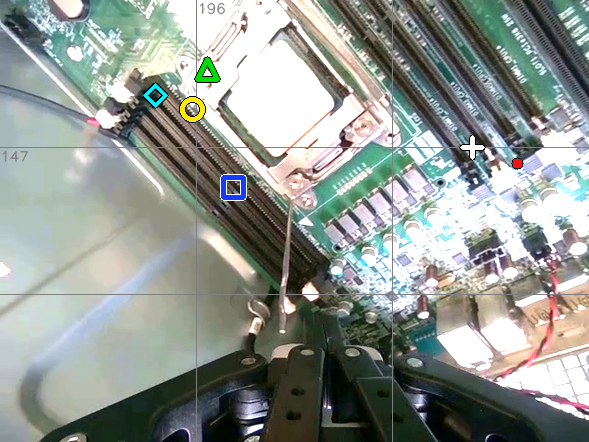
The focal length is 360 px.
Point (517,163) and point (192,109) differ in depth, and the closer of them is point (517,163).
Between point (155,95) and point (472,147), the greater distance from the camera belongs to point (155,95).
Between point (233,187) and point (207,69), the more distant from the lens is point (233,187).
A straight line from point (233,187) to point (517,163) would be 0.141 m long.
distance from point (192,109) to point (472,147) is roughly 0.143 m
